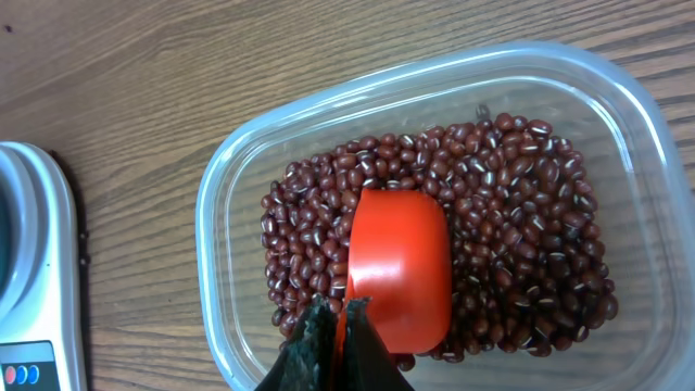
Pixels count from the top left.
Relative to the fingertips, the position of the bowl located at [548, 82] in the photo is higher.
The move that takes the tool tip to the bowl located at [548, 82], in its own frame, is 6 cm to the right, 6 cm up and 4 cm forward.
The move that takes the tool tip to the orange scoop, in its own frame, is 2 cm to the right, 0 cm up and 2 cm forward.
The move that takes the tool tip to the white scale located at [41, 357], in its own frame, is 22 cm to the left, 14 cm down and 11 cm forward.
